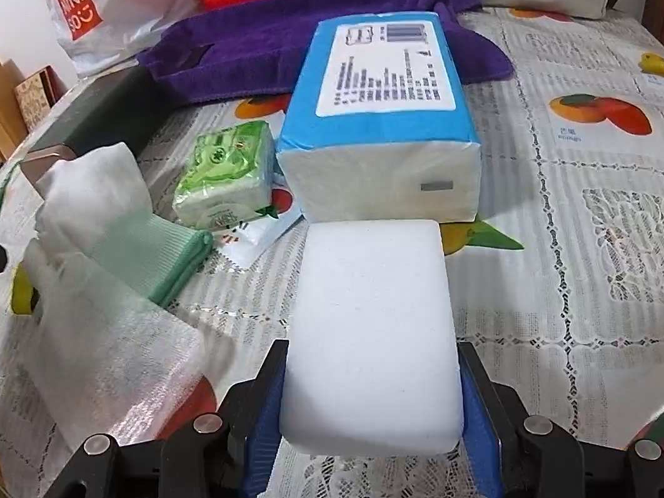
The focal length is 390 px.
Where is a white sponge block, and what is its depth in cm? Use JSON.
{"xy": [373, 384], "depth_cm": 10.1}
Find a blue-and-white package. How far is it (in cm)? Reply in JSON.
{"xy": [377, 138], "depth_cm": 15.5}
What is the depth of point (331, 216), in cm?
19.1
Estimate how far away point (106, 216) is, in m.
0.185
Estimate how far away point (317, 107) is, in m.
0.172
